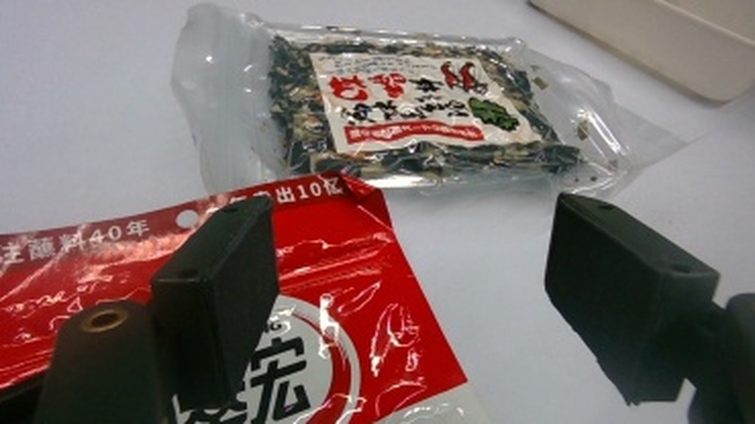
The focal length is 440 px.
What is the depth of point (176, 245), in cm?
16.0
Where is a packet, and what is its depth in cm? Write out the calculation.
Pixel: (398, 109)
Endpoints: (178, 97), (611, 100)
Size in the image = sqrt((611 - 178)^2 + (100 - 97)^2) = 433 px
True size: about 26.7 cm
Distance from the camera = focal length * true size / size in the image = 440 * 26.7 / 433 = 27.1 cm
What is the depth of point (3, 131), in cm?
21.0
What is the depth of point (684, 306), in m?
0.074
